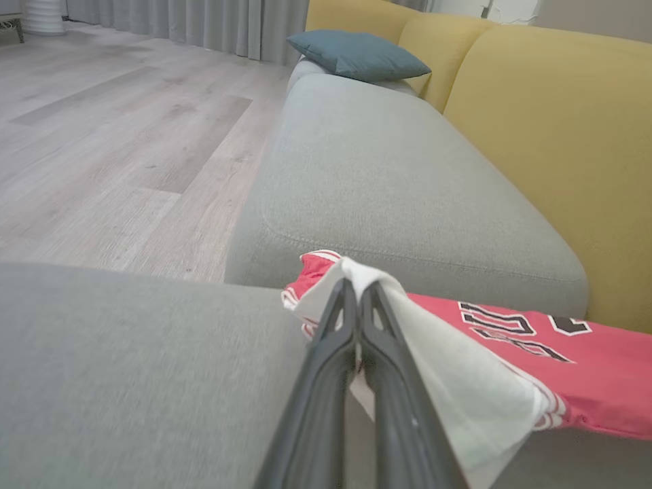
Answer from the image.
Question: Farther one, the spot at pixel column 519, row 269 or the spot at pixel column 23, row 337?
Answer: the spot at pixel column 519, row 269

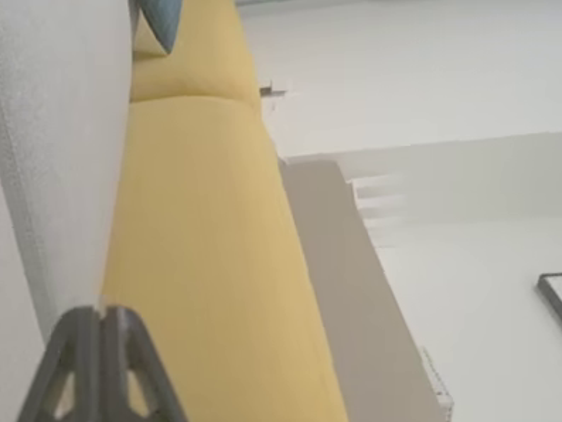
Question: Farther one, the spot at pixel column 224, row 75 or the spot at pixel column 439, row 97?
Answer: the spot at pixel column 439, row 97

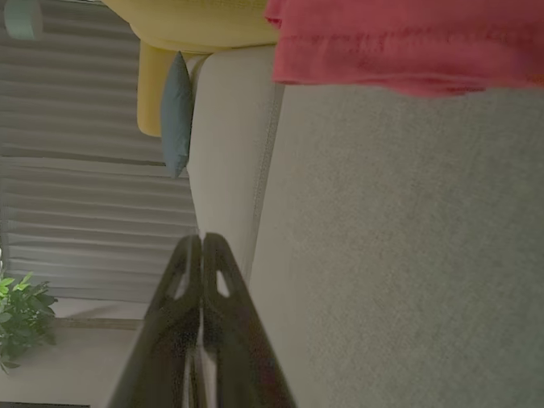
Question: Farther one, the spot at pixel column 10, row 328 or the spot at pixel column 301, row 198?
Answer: the spot at pixel column 10, row 328

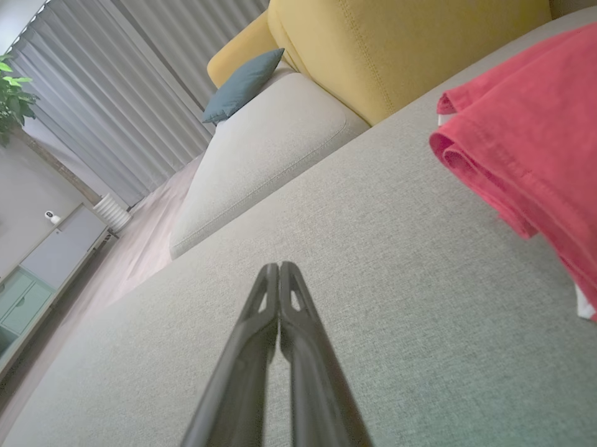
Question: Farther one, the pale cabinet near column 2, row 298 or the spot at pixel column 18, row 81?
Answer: the spot at pixel column 18, row 81

